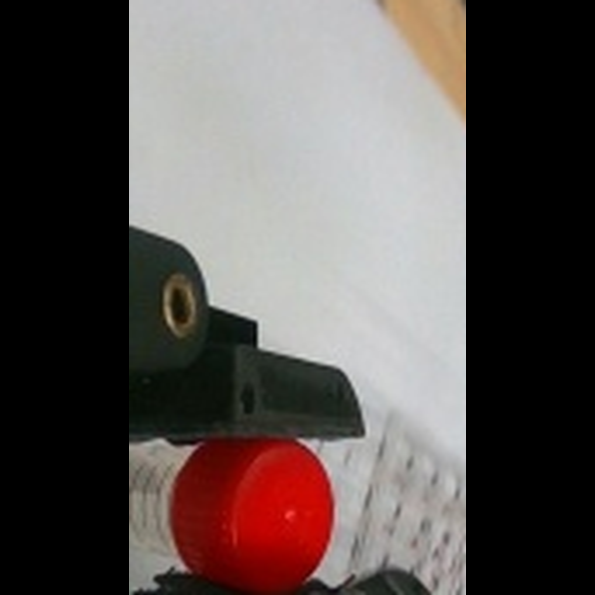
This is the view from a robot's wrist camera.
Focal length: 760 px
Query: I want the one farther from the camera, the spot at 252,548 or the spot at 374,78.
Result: The spot at 374,78
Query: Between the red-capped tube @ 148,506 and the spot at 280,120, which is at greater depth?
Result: The spot at 280,120
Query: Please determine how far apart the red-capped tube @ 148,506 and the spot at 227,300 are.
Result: 275 millimetres
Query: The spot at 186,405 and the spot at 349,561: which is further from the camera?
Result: The spot at 349,561
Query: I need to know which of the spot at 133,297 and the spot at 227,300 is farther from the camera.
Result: The spot at 227,300
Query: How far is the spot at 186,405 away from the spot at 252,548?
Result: 24 millimetres
